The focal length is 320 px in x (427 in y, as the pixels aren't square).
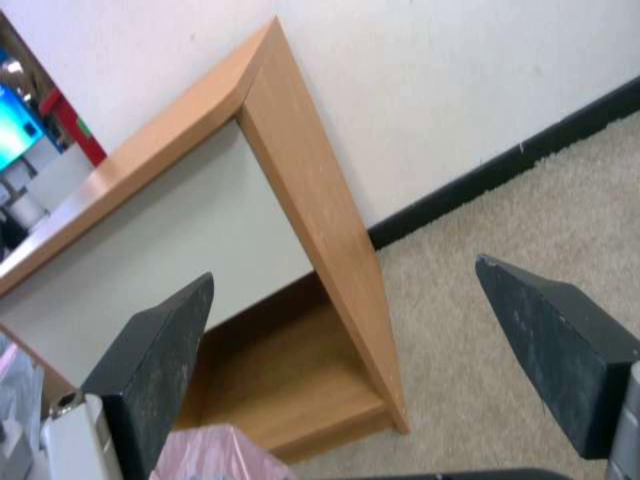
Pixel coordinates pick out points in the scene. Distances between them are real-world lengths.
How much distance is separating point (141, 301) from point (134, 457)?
35.7 centimetres

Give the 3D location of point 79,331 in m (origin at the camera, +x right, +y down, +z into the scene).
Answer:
(-0.302, 0.085, 0.406)

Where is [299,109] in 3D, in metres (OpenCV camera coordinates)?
(-0.031, -0.145, 0.478)

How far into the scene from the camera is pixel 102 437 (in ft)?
0.217

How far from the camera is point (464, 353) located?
0.555 metres

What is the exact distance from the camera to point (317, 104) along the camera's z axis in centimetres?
64.6

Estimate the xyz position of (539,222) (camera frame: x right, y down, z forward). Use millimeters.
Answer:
(432, -27, 638)

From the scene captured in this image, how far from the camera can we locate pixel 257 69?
352mm

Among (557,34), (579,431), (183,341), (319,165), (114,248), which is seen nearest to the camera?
(579,431)

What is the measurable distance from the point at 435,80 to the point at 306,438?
21.61 inches

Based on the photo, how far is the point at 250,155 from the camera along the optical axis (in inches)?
11.93

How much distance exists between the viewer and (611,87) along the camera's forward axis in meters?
0.665

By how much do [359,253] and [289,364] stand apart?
0.669ft

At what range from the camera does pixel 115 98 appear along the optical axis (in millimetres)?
630

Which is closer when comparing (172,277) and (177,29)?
(172,277)

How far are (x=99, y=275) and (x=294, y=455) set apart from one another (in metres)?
0.381

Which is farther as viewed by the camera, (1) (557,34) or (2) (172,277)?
(1) (557,34)

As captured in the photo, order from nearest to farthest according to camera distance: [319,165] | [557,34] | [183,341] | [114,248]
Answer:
[183,341] → [114,248] → [319,165] → [557,34]

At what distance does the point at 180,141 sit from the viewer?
0.897 ft

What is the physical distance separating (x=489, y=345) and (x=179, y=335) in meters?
0.565

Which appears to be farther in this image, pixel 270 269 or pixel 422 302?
pixel 422 302

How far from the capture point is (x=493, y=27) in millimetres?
606

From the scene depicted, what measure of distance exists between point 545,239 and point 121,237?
0.690 m
